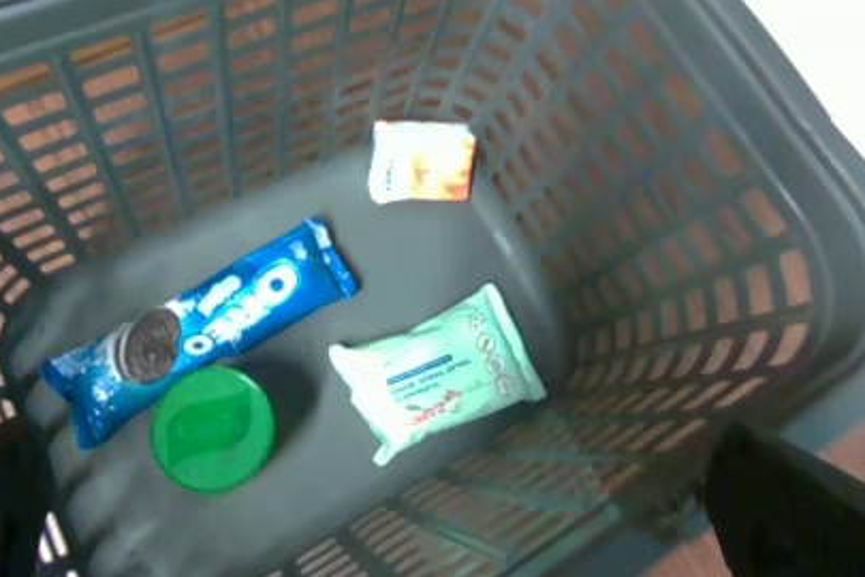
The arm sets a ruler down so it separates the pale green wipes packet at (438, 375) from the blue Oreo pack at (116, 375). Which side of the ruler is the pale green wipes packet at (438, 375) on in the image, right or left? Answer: right
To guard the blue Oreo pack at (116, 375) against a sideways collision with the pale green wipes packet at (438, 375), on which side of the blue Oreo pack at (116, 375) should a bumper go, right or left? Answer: right
